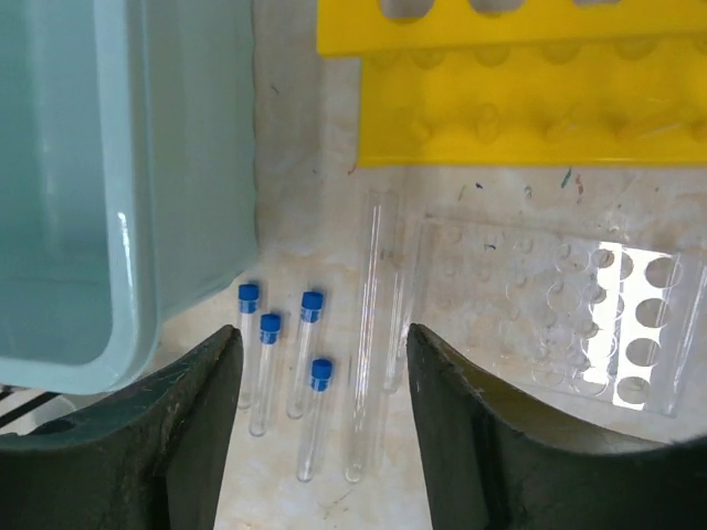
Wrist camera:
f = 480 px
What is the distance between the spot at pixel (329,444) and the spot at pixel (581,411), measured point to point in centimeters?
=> About 15.2 cm.
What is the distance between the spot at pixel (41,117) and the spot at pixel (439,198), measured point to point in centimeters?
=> About 27.9 cm.
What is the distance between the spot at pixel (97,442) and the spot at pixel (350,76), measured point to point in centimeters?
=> About 25.1 cm.
